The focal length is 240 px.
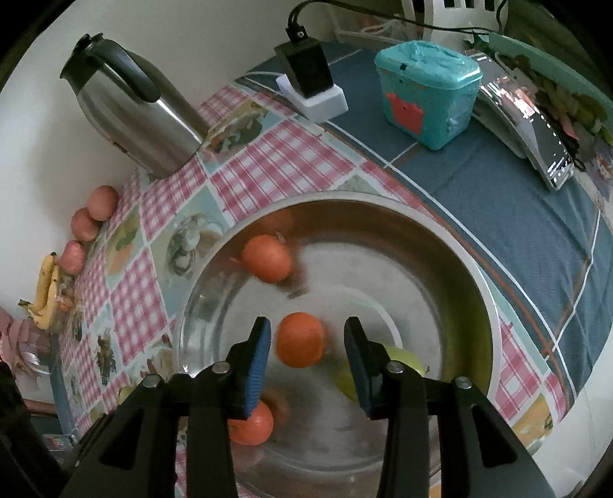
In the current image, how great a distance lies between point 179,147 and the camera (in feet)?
0.895

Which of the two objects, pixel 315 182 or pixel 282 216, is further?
pixel 315 182

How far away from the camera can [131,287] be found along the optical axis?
25.4 centimetres

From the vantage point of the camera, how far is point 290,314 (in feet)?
0.498

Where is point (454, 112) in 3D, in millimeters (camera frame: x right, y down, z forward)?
(122, -123, 133)

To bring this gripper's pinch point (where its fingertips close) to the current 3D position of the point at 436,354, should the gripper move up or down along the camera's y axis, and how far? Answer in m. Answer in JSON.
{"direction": "down", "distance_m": 0.024}

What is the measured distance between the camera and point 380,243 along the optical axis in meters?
0.161

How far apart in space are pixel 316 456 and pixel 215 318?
14.0cm

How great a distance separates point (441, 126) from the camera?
0.149 m

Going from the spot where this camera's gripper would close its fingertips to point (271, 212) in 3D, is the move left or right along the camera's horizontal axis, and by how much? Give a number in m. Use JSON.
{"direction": "left", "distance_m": 0.026}

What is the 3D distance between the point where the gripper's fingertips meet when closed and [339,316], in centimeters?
4.2

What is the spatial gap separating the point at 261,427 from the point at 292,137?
27.3cm

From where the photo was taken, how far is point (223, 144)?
0.272 meters

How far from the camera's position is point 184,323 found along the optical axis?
0.168 m

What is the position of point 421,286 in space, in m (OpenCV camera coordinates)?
(0.079, 0.016, 0.146)

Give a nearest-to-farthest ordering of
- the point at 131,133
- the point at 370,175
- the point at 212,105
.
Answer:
the point at 370,175 → the point at 131,133 → the point at 212,105

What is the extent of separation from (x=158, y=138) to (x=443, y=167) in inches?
13.53

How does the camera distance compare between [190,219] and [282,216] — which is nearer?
[282,216]

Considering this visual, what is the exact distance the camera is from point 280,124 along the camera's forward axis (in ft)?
0.812

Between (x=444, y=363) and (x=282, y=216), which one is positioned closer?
(x=444, y=363)

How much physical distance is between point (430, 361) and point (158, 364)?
25.8 centimetres

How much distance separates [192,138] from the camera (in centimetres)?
28.1

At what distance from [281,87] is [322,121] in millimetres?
91

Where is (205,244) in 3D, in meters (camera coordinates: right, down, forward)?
(-0.102, -0.019, 0.225)

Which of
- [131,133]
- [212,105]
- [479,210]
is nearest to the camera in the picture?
[479,210]

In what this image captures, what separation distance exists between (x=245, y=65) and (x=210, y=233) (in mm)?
383

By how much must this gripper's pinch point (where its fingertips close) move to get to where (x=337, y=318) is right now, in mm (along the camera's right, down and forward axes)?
(22, 3, 35)
